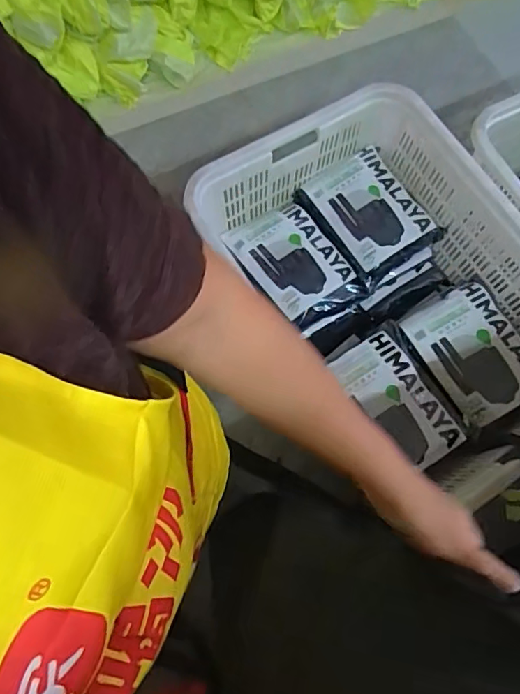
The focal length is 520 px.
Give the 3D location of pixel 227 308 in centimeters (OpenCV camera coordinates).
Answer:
(-2.1, -2.7, 34.5)

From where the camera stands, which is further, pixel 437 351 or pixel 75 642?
pixel 437 351

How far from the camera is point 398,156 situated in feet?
3.917

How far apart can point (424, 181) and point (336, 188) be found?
206 millimetres

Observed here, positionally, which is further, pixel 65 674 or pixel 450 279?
pixel 450 279

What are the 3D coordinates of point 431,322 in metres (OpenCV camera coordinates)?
(0.382, -0.058, 1.145)

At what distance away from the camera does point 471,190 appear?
3.659 feet

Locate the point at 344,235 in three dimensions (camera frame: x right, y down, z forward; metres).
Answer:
(0.201, -0.267, 1.204)

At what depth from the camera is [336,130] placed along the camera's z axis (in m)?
1.132

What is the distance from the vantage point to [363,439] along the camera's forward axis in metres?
0.388

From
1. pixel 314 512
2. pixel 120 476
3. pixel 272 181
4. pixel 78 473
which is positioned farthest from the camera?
pixel 272 181

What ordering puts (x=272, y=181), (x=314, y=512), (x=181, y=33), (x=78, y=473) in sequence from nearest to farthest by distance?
(x=78, y=473) < (x=314, y=512) < (x=272, y=181) < (x=181, y=33)

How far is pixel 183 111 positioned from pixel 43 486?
4.859ft

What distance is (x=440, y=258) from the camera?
4.133ft

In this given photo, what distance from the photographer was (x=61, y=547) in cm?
21.1

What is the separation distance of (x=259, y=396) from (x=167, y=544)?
0.122 meters

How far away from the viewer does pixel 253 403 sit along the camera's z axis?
37.5 centimetres

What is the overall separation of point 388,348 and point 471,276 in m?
0.300

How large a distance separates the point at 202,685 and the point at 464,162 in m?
1.211

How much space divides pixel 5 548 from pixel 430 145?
46.12 inches

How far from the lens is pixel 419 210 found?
1202 millimetres

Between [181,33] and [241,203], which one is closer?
[241,203]

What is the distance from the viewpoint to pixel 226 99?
4.711 ft
